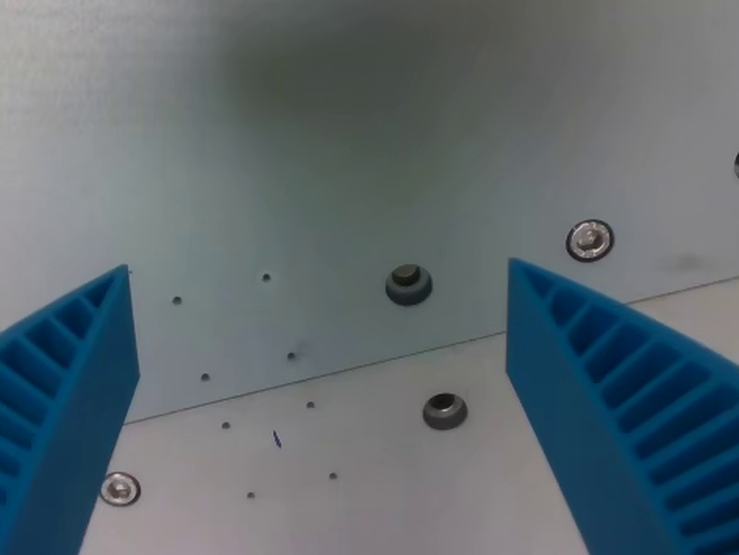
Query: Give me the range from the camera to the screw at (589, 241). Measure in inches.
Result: About 14.4 in from the camera.
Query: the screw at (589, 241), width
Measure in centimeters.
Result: Around 1.7 cm, I'd say.
